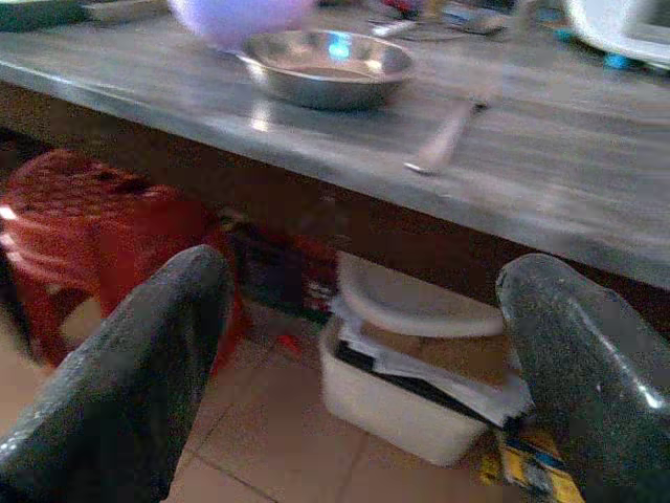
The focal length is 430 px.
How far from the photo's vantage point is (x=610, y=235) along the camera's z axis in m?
0.22

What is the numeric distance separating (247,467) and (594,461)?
0.85 meters

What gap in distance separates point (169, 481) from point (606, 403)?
0.07 meters

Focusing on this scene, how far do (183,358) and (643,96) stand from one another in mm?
508

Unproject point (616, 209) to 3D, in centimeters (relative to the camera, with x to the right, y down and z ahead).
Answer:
(16.0, -2.0, 23.8)

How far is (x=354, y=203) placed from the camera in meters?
0.27

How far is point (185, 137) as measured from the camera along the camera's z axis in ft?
1.00

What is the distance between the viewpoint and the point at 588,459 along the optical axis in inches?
2.69

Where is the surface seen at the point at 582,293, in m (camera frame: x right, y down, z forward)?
(0.045, 0.009, 0.075)

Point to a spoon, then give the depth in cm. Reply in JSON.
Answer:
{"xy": [446, 136], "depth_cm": 29.6}

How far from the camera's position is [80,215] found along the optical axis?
0.58 m

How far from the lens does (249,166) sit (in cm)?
29.3

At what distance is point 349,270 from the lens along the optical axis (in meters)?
0.76

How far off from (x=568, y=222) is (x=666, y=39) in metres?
0.40

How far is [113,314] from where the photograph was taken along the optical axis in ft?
0.23

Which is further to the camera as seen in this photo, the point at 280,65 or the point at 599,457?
the point at 280,65

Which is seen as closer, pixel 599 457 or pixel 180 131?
pixel 599 457

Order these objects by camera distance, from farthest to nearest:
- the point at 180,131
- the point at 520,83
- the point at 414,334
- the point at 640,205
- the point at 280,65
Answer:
the point at 414,334 → the point at 520,83 → the point at 280,65 → the point at 180,131 → the point at 640,205
